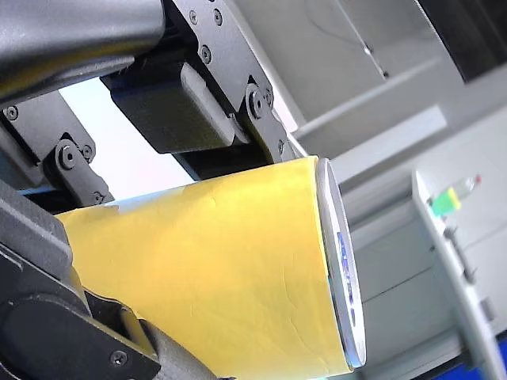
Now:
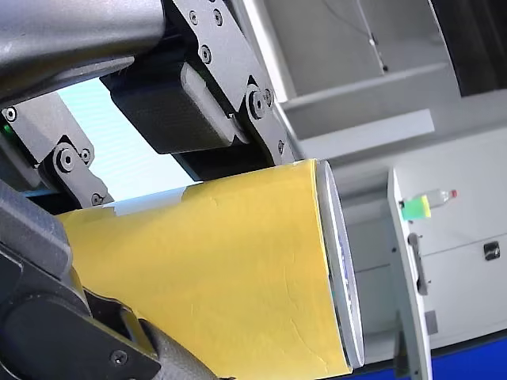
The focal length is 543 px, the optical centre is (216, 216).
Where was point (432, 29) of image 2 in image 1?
[422, 24]
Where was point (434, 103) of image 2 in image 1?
[441, 97]
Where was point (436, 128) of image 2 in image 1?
[448, 122]
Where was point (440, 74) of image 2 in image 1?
[440, 67]
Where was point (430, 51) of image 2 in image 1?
[425, 46]
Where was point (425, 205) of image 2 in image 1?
[452, 197]
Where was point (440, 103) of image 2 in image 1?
[446, 95]
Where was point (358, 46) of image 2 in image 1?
[354, 58]
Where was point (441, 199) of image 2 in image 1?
[467, 187]
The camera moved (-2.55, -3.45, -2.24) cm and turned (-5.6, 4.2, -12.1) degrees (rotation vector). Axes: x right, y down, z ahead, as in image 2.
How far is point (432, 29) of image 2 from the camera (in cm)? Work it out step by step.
Match in image 1: (422, 24)
Lens distortion: too large to triangulate
Estimated depth ≈ 234.6 cm
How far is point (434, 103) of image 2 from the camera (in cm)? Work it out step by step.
Match in image 1: (441, 97)
Lens distortion: too large to triangulate
Estimated depth ≈ 247.1 cm
